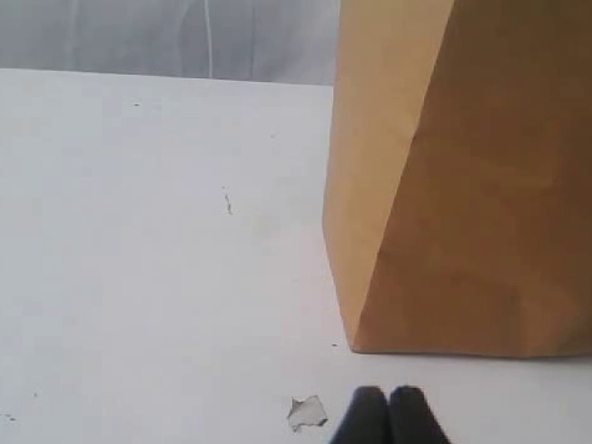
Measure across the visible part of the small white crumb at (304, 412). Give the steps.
Actual size ≈ 2.0 cm
Endpoints: (287, 417), (323, 408)
Size in the image = √((323 - 287)² + (417 - 408)²) = 37 px
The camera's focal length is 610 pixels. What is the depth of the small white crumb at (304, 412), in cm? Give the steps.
Distance from the camera = focal length · actual size / size in the image = 610 · 2.0 / 37 = 33.0 cm
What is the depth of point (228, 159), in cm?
56.2
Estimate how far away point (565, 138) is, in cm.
30.3
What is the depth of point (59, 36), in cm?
70.0
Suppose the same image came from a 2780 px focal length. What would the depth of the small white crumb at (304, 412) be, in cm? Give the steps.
Distance from the camera = focal length · actual size / size in the image = 2780 · 2.0 / 37 = 150.3 cm
